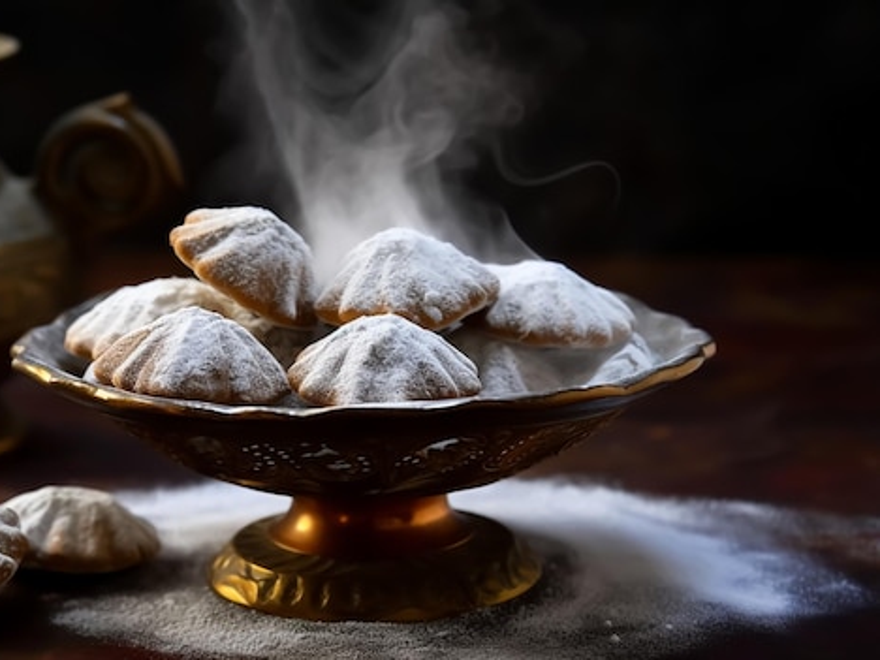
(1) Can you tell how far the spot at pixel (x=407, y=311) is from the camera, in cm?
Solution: 88.6cm
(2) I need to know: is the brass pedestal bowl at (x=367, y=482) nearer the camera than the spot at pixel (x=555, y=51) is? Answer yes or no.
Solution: Yes
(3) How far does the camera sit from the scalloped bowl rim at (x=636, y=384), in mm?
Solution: 868mm
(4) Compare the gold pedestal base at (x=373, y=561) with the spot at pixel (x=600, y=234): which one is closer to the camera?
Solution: The gold pedestal base at (x=373, y=561)
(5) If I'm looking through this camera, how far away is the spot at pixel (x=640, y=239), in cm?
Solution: 143.3cm
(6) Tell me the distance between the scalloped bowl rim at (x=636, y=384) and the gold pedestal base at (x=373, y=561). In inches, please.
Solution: 4.2in
